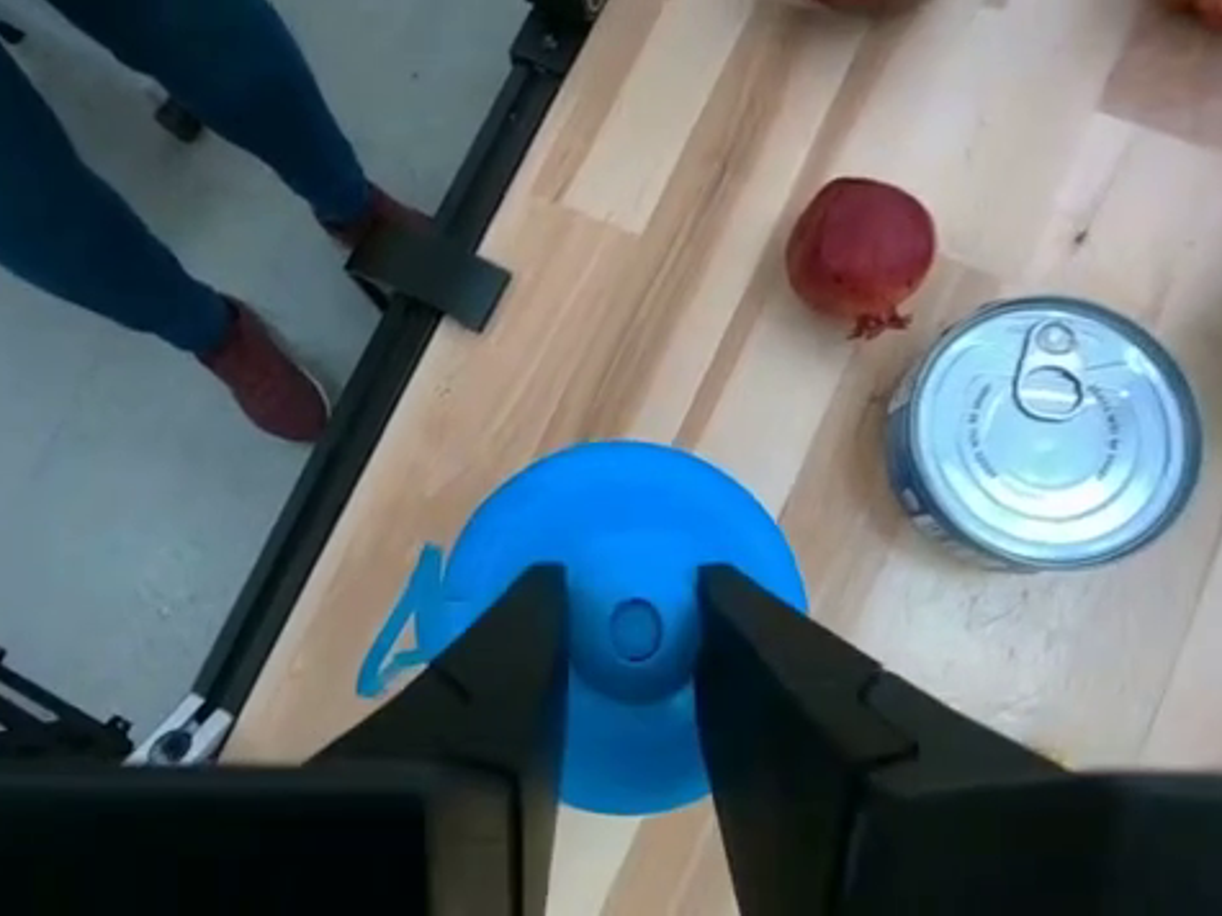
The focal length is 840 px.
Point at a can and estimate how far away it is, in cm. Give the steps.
Location: (1043, 418)
Edges: (1034, 300), (1052, 567)
Size in pixels = sqrt((1052 - 1034)**2 + (567 - 300)**2) = 268 px
True size ~ 8.3 cm
Depth = focal length * true size / size in pixels = 840 * 8.3 / 268 = 26.0 cm
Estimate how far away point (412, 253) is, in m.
0.314
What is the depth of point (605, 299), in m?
0.310
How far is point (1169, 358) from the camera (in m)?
0.255
